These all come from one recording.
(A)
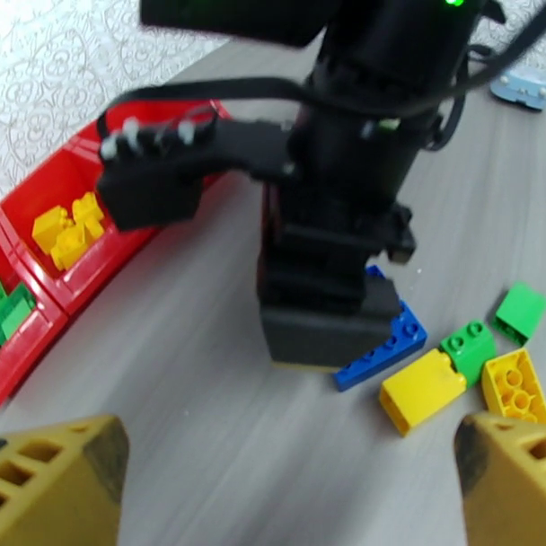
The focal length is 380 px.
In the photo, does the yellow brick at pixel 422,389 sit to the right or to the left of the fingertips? Right
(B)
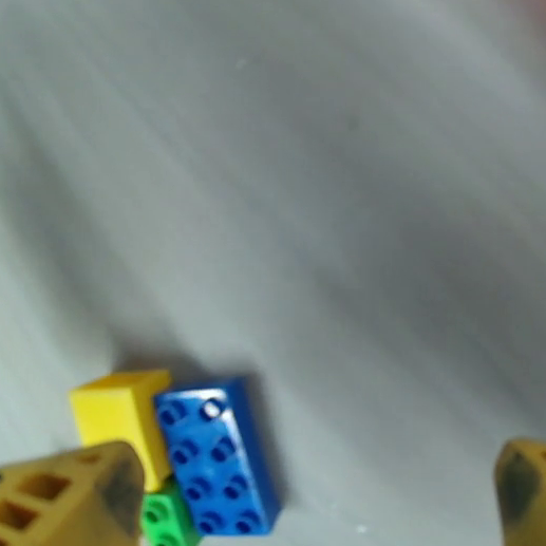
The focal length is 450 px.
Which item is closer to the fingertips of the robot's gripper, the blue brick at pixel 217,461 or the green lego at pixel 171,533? The blue brick
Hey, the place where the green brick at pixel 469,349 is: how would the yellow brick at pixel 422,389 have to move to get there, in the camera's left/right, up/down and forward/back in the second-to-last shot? 1.3 inches right, 0.7 inches up, 0.4 inches forward
